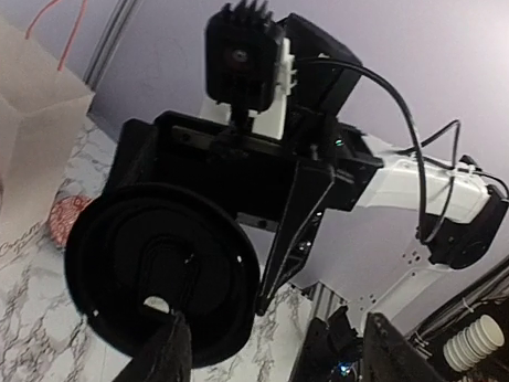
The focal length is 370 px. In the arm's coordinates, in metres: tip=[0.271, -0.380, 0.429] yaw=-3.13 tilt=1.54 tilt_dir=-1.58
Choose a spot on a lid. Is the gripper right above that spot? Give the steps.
Lid: pixel (154, 248)
Going straight down, the gripper lands: below the image
Error right in the image ≈ -0.031 m
Error up in the image ≈ 0.058 m
Image right, in the arm's axes = (cos(yaw), sin(yaw)) = (cos(-3.13), sin(-3.13)) = (-1.000, -0.012)
Image up, in the arm's axes = (-sin(yaw), cos(yaw)) = (0.012, -1.000)
Move = error right × image right + error up × image up = -0.031 × (-1.000, -0.012) + 0.058 × (0.012, -1.000) = (0.032, -0.058) m
Target = tip + move = (0.271, -0.380) + (0.032, -0.058) = (0.303, -0.438) m
Length of the move = √(0.032² + (-0.058)²) = 0.066 m
Lined up (within 0.02 m)? 0.066 ≥ 0.02, so no
